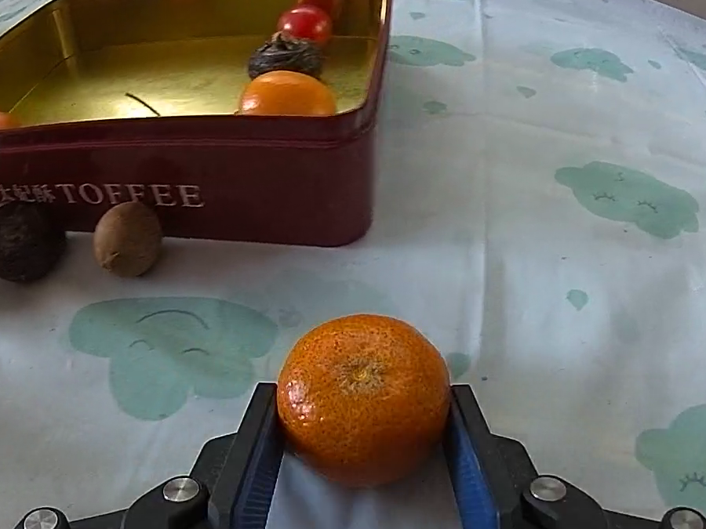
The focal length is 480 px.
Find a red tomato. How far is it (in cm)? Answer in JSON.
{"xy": [307, 20], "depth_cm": 24.2}
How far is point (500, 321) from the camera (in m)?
0.148
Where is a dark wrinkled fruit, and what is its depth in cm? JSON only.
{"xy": [19, 243], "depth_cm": 14.3}
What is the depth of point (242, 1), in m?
0.259
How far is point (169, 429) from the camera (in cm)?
12.3
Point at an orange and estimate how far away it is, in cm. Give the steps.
Pixel: (363, 385)
Edges: (293, 347), (433, 447)
Size in pixels = sqrt((433 - 293)**2 + (447 - 347)**2) = 172 px
Real size ~ 3.9 cm
Distance = focal length * real size / size in pixels = 480 * 3.9 / 172 = 10.9 cm
